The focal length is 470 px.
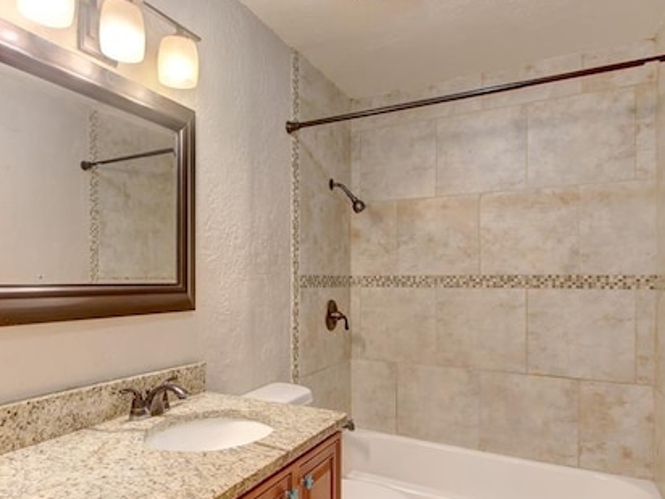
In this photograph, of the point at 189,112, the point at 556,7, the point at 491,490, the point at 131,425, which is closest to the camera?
the point at 131,425

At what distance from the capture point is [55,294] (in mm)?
1143

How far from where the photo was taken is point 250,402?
5.04ft

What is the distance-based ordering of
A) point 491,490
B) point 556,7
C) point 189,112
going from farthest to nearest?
point 491,490
point 556,7
point 189,112

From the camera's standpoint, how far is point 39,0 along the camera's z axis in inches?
40.7

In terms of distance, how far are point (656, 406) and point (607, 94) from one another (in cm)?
150

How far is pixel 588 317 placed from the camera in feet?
8.50

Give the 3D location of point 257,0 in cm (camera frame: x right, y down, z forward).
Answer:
(-32, -104, 198)

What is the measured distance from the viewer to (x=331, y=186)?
280 cm

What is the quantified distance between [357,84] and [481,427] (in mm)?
2076

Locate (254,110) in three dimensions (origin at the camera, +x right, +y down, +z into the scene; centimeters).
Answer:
(-35, -61, 206)

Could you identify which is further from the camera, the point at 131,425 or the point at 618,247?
the point at 618,247

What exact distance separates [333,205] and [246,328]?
1.11 meters

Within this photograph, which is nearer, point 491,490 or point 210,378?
point 210,378

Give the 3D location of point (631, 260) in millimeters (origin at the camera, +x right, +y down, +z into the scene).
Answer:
(1409, 58, 2536)

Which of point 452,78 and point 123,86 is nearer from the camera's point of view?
point 123,86

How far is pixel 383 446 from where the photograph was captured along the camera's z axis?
9.29 ft

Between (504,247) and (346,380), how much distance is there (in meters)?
1.18

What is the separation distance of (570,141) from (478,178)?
0.45 metres

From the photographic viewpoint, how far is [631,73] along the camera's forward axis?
2558 millimetres

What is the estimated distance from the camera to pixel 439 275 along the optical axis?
9.36ft

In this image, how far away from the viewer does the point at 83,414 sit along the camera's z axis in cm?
119

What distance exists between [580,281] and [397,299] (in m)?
0.92
